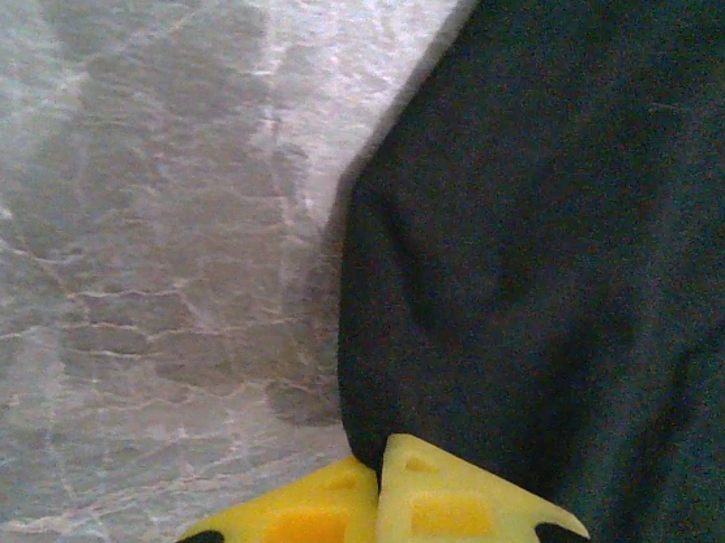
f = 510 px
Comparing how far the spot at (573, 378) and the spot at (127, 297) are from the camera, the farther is the spot at (573, 378).
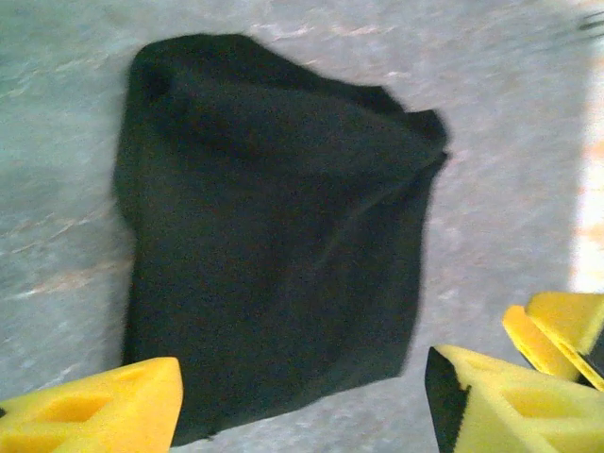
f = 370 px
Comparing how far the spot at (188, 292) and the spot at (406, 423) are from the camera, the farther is the spot at (406, 423).
